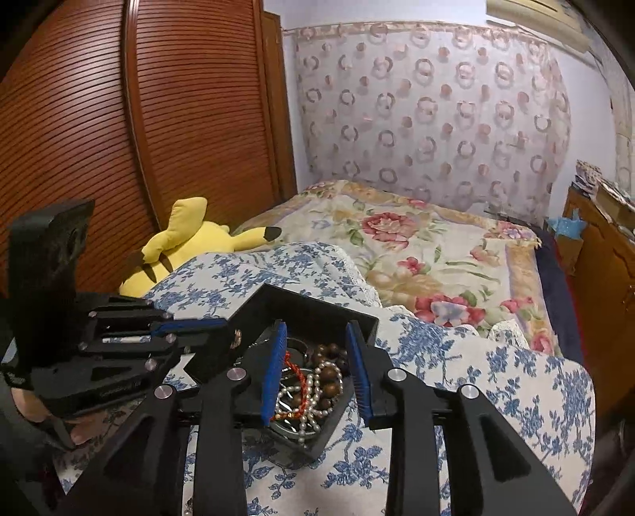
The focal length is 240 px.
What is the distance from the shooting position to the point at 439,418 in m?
0.062

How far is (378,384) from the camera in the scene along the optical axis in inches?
2.97

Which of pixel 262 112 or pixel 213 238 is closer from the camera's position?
pixel 213 238

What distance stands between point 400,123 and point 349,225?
1180mm

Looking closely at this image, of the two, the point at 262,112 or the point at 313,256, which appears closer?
the point at 313,256

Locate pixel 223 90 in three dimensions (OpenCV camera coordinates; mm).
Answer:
(-408, -779, 807)

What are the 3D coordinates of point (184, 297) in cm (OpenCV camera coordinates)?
(-20.5, 4.7, 33.9)

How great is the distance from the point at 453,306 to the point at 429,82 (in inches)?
65.93

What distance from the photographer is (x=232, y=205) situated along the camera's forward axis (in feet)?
3.566

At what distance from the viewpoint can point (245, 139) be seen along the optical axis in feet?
3.374

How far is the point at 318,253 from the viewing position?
0.775 metres

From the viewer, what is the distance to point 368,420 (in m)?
0.064

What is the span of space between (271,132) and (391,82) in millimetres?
1103

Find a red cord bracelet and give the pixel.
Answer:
(298,381)

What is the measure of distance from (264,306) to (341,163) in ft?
6.662

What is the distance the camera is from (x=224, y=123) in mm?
887

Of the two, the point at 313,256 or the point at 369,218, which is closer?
the point at 313,256

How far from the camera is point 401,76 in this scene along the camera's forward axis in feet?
4.391
